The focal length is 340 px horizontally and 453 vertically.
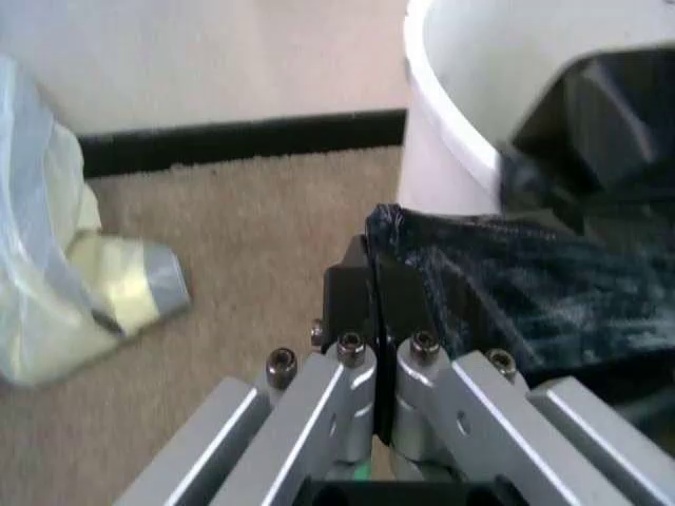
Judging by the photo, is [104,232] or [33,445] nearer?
[33,445]

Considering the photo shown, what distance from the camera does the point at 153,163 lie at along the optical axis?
0.507 meters

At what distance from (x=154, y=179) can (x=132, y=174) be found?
35 millimetres

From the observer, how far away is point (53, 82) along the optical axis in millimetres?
426

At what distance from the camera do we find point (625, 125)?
0.387 feet

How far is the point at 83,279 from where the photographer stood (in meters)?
0.319

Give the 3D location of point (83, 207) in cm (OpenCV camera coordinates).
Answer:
(-28.7, -4.0, 38.4)

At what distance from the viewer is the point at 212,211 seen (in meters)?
0.485

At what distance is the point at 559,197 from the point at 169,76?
47.4 cm

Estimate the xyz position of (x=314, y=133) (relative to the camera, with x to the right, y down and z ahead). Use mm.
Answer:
(-34, -145, 544)

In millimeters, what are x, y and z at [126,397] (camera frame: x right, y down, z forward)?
(-219, 112, 351)

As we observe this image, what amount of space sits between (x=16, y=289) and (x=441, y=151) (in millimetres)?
359

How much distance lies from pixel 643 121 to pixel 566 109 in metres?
0.024

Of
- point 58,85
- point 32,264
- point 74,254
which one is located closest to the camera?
point 32,264

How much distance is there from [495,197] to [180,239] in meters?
0.417

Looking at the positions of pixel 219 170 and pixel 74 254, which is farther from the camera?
pixel 219 170

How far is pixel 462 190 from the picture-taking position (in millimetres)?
163

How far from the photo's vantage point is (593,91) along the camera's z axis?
4.97 inches

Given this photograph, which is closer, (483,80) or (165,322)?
(483,80)

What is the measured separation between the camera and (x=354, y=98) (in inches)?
20.99

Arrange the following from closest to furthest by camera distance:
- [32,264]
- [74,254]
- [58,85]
[32,264], [74,254], [58,85]

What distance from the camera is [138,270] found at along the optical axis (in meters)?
0.369

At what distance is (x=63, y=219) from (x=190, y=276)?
5.43 inches
